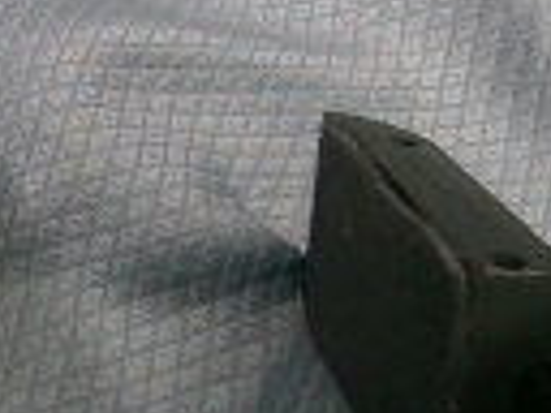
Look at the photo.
[request] Distance from the surface at (174, 105) to the surface at (363, 204)? Roughly is fine.
[reply] I get 28 mm.
[request] Determine whether the surface at (363, 204) is located at a distance greater than 40 mm from the camera. (Y/N)
[reply] Y.
[request] From the viewpoint of this shot, is the surface at (436, 342) under 100 mm away? (Y/N)
[reply] Y.
[request] Tell me the distance between the surface at (436, 342) and the surface at (105, 96). Roughly is fine.
[reply] Looks like 46 mm.
